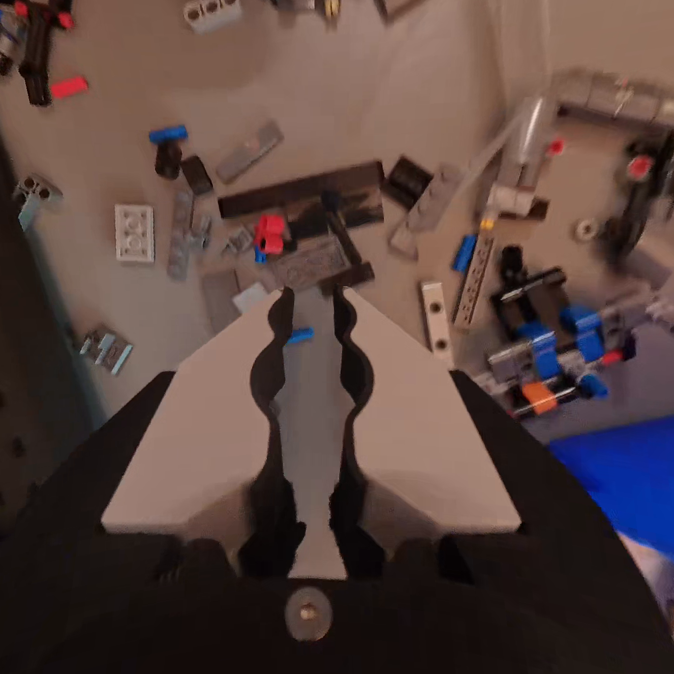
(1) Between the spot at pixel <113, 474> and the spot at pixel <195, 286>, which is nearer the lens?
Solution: The spot at pixel <113, 474>.
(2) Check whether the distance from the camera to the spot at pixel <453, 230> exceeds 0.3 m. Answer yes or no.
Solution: No.
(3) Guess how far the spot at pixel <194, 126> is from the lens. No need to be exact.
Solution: 0.17 m.
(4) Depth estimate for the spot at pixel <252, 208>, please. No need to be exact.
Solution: 0.17 m.
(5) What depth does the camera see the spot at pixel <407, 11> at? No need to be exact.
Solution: 0.16 m.
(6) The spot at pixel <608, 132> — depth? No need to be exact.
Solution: 0.17 m.
